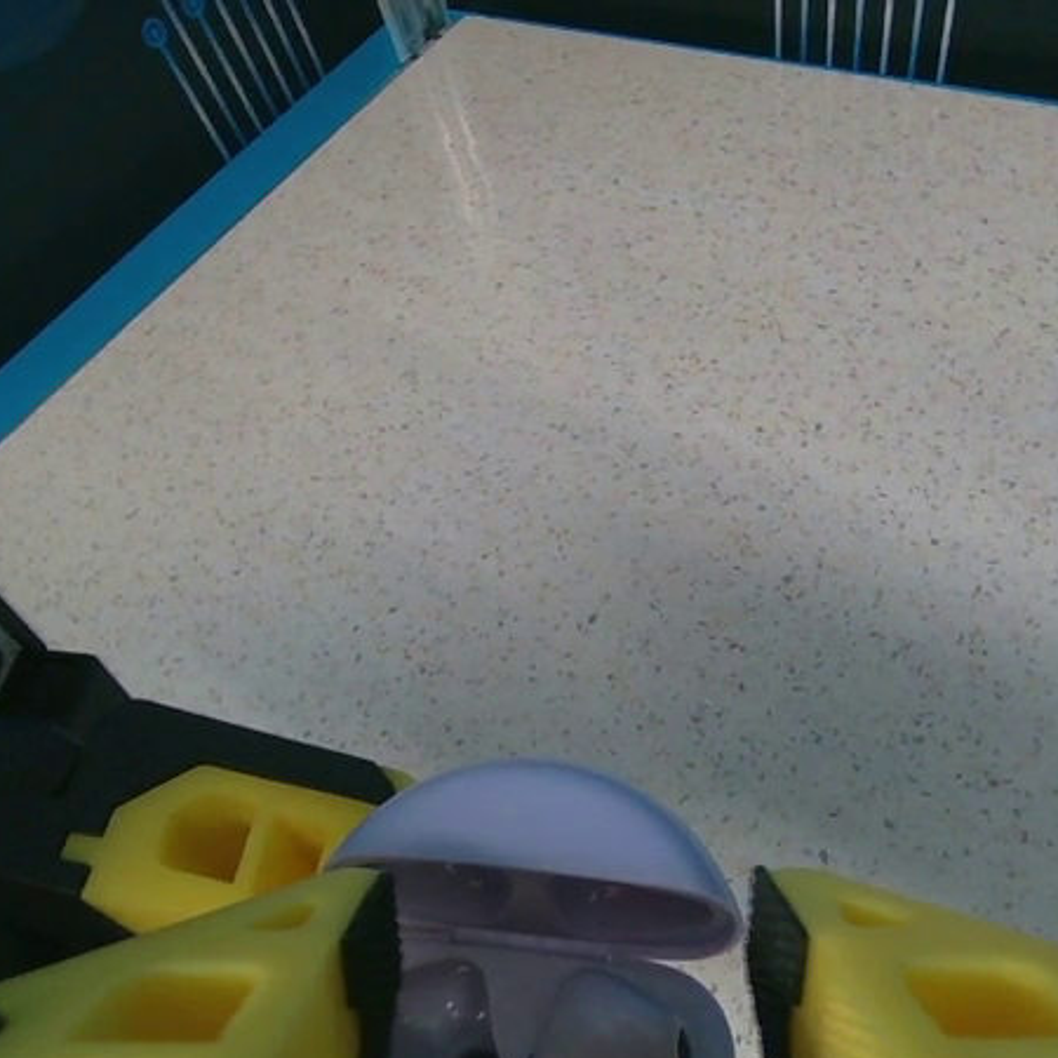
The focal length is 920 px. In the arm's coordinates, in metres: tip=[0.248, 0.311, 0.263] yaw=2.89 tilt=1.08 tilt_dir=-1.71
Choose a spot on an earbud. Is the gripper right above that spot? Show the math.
Earbud: pixel (610, 1052)
Going straight down, the gripper lands at: (592, 941)
Error right in the image ≈ 0.001 m
Error up in the image ≈ -0.011 m
Image right, in the arm's axes = (cos(yaw), sin(yaw)) = (cos(2.89), sin(2.89)) = (-0.969, 0.249)
Image up, in the arm's axes = (-sin(yaw), cos(yaw)) = (-0.249, -0.969)
Move = error right × image right + error up × image up = 0.001 × (-0.969, 0.249) + (-0.011) × (-0.249, -0.969) = (0.002, 0.011) m
New position = tip + move = (0.248, 0.311) + (0.002, 0.011) = (0.250, 0.322) m
Distance to move = √(0.002² + 0.011²) = 0.011 m
Lined up (within 0.02 m)? 0.011 < 0.02, so yes
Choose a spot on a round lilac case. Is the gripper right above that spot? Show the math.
Round lilac case: pixel (546, 880)
Going straight down, the gripper lands at: (592, 941)
Error right in the image ≈ -0.004 m
Error up in the image ≈ 0.005 m
Image right, in the arm's axes = (cos(yaw), sin(yaw)) = (cos(2.89), sin(2.89)) = (-0.969, 0.249)
Image up, in the arm's axes = (-sin(yaw), cos(yaw)) = (-0.249, -0.969)
Move = error right × image right + error up × image up = -0.004 × (-0.969, 0.249) + 0.005 × (-0.249, -0.969) = (0.003, -0.006) m
New position = tip + move = (0.248, 0.311) + (0.003, -0.006) = (0.251, 0.305) m
Distance to move = √(0.003² + (-0.006)²) = 0.007 m
Lined up (within 0.02 m)? 0.007 < 0.02, so yes
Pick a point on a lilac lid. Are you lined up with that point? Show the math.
Lilac lid: pixel (511, 852)
Going straight down, the gripper lands at: (592, 941)
Error right in the image ≈ -0.006 m
Error up in the image ≈ 0.007 m
Image right, in the arm's axes = (cos(yaw), sin(yaw)) = (cos(2.89), sin(2.89)) = (-0.969, 0.249)
Image up, in the arm's axes = (-sin(yaw), cos(yaw)) = (-0.249, -0.969)
Move = error right × image right + error up × image up = -0.006 × (-0.969, 0.249) + 0.007 × (-0.249, -0.969) = (0.004, -0.008) m
New position = tip + move = (0.248, 0.311) + (0.004, -0.008) = (0.252, 0.303) m
Distance to move = √(0.004² + (-0.008)²) = 0.009 m
Lined up (within 0.02 m)? 0.009 < 0.02, so yes
